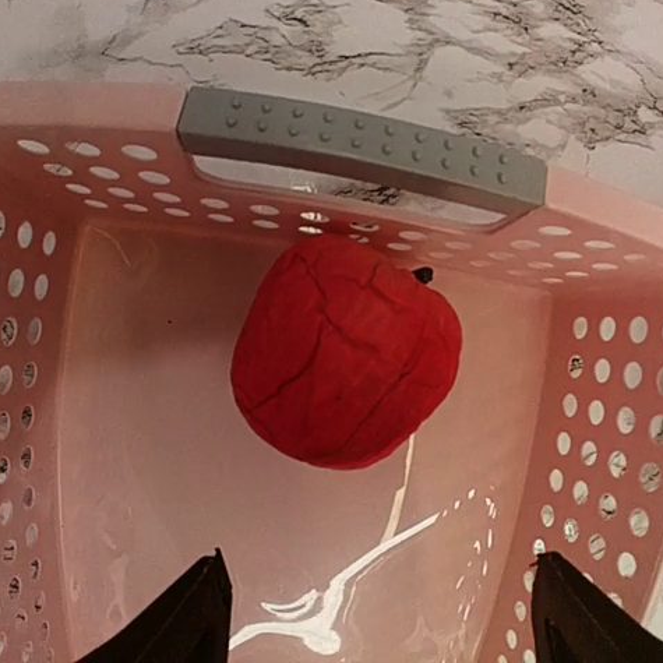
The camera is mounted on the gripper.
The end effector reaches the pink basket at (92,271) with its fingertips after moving 0.106 m left, 0.046 m up and 0.085 m forward.
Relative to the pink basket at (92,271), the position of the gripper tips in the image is lower.
